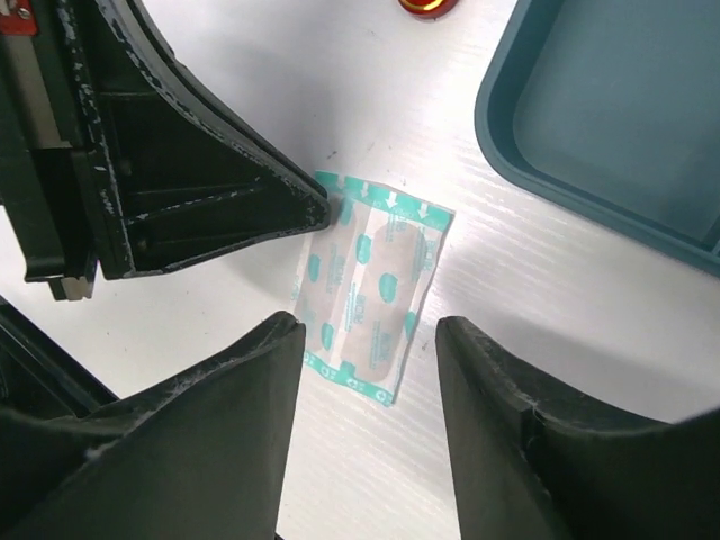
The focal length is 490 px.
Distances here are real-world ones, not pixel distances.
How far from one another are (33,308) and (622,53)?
15.36 inches

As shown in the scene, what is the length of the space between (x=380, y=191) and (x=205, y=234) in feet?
0.23

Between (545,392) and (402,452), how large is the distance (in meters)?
0.14

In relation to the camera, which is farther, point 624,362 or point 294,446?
point 294,446

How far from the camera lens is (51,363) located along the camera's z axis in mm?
342

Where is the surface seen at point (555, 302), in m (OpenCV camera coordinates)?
(0.069, 0.011, 0.170)

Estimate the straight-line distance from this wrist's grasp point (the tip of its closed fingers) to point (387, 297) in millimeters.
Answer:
56

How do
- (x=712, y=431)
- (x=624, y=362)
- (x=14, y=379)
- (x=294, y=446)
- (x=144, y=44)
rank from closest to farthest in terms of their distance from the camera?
(x=712, y=431)
(x=144, y=44)
(x=624, y=362)
(x=294, y=446)
(x=14, y=379)

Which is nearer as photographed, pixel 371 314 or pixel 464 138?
pixel 464 138

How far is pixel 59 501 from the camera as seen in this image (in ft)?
0.14

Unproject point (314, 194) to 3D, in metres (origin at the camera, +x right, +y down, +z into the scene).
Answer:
(-0.018, -0.030, 0.193)

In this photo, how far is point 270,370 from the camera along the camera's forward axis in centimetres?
10.5

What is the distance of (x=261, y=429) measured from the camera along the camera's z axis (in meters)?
0.10

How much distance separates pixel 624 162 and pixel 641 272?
3.6 centimetres

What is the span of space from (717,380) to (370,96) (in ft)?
0.52

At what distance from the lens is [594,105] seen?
0.509 ft

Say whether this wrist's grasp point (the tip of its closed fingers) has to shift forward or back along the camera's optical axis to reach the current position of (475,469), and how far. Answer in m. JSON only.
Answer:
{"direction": "back", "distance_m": 0.055}

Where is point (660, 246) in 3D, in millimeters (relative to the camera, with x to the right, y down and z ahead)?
(82, -6, 129)

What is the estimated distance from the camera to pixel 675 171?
0.479 ft

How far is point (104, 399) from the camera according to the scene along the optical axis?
0.32m

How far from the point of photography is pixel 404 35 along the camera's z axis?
18.6 centimetres

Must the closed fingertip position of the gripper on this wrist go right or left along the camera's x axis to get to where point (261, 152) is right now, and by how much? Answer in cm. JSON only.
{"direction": "left", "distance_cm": 3.8}

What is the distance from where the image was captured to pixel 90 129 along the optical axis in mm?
137

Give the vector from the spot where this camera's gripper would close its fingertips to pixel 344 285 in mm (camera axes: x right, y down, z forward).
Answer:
(-9, -11, 65)

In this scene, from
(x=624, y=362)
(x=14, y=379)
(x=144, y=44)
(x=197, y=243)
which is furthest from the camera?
(x=14, y=379)

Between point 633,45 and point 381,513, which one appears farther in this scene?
point 381,513

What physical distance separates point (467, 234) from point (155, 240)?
11.4 centimetres
